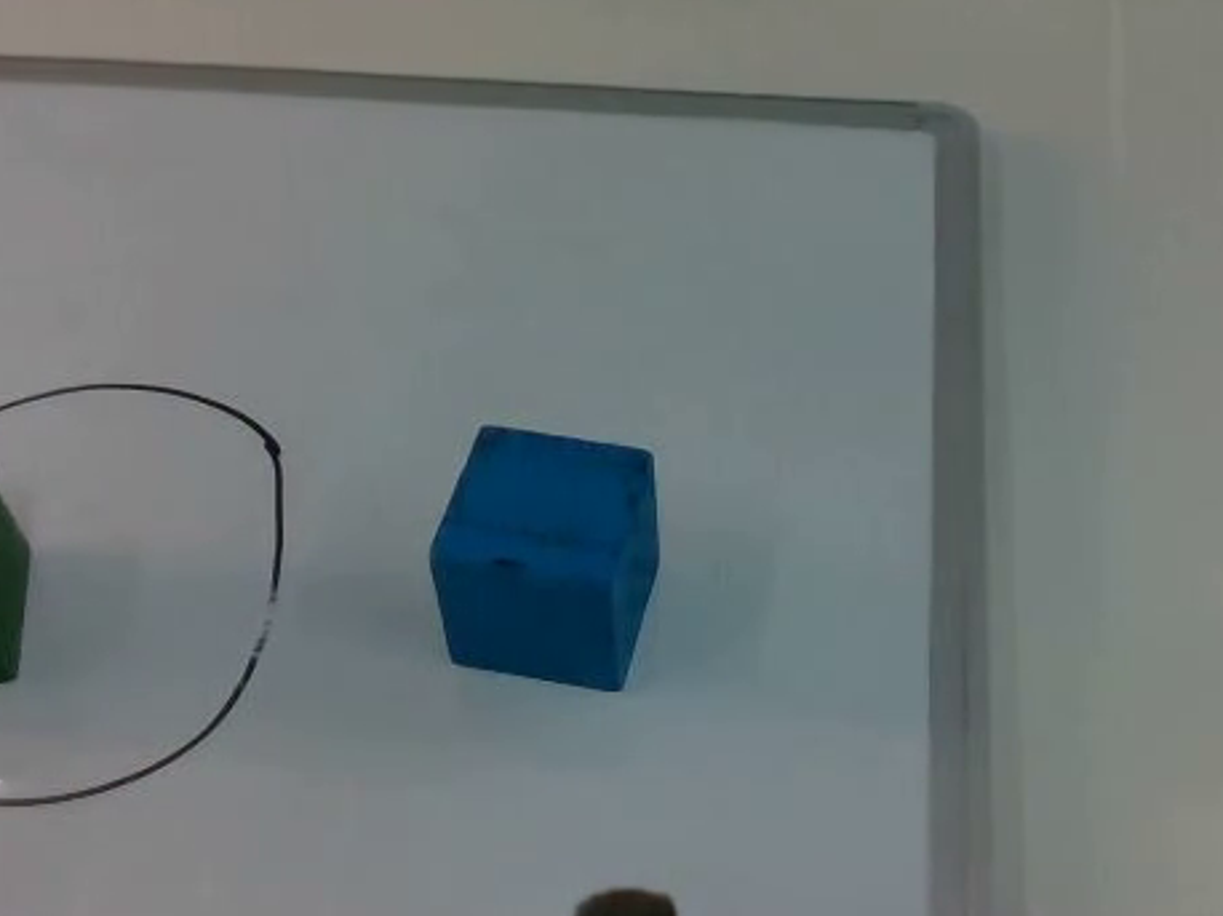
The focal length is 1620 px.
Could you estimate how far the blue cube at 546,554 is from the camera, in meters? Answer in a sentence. The blue cube at 546,554 appears at a camera distance of 0.425 meters.
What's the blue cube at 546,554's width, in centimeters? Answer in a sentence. The width of the blue cube at 546,554 is 6.4 centimeters.
